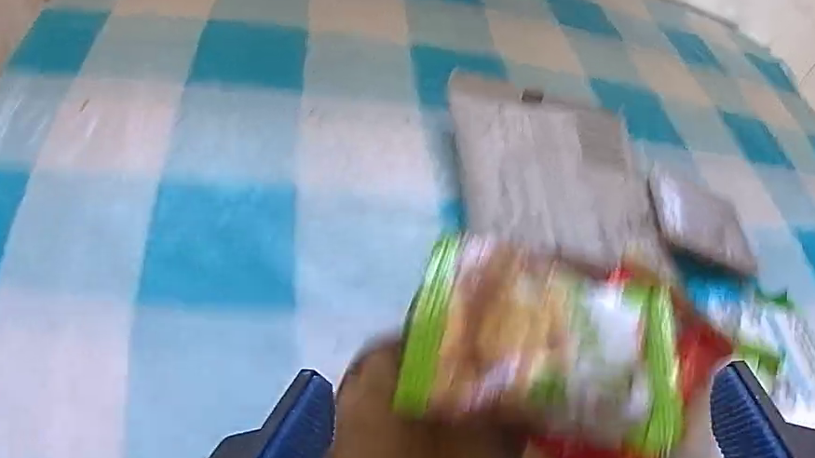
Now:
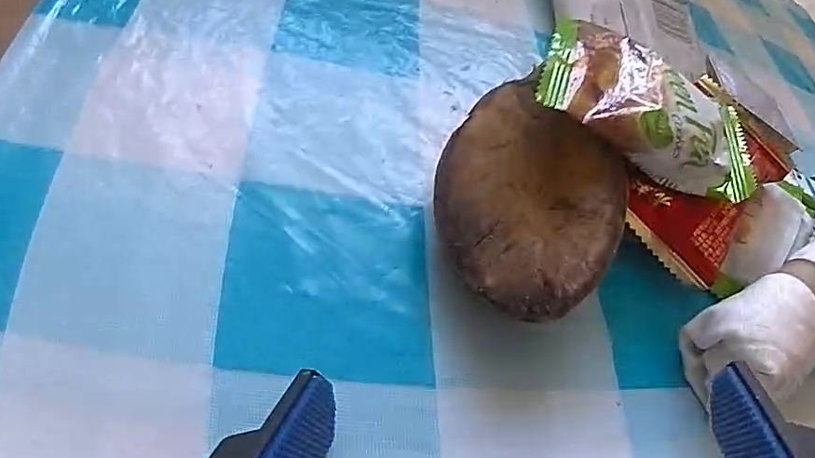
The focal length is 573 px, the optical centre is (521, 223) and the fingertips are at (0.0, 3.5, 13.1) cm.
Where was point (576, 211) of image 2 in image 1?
out of view
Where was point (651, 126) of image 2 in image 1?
[534, 397]
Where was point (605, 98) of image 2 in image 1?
[484, 376]
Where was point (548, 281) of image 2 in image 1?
out of view
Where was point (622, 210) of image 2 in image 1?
out of view
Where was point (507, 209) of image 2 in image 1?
out of view
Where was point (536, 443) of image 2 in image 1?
out of view
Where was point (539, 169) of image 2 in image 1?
out of view
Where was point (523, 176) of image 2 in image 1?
out of view
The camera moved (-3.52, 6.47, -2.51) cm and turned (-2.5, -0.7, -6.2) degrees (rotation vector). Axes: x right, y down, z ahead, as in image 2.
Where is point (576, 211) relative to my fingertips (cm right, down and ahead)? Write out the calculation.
Match in image 1: out of view, so can't triangulate
Estimated depth ≈ 15.2 cm
Right of the camera = (x - centre x) × depth / focal length = (576 - 521) × 15.2 / 573 = 1.5 cm
Down from the camera = (y - centre y) × depth / focal length = (211 - 223) × 15.2 / 573 = -0.3 cm
Offset = (right, down, depth) - fingertips = (1.5, -0.3, 15.2) - (0.0, 3.5, 13.1) = (1.5, -3.8, 2.1) cm
Between the fingers? no
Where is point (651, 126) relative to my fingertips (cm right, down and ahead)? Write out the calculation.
Match in image 1: (534, 397)
Lens distortion: small
Without the rotation = (534, 397) rotated by (2.5, 0.7, 6.2) degrees = (523, 371)
Shift in y = 371 - 126 = 245 px
Pixels from centre = 371 - 223 = 148 px
Depth = (focal length × move down - pixels from centre × move ahead) / shift = (573 × 6.47 - 148 × (-2.51)) / 245 = (3707.31 - (-371.48)) / 245 = 4078.79 / 245 = 16.6 cm
Right of the camera = (x - centre x) × depth / focal length = (651 - 521) × 16.6 / 573 = 3.8 cm
Down from the camera = (y - centre y) × depth / focal length = (126 - 223) × 16.6 / 573 = -2.8 cm
Offset = (right, down, depth) - fingertips = (3.8, -2.8, 16.6) - (0.0, 3.5, 13.1) = (3.8, -6.3, 3.5) cm
Between the fingers? no
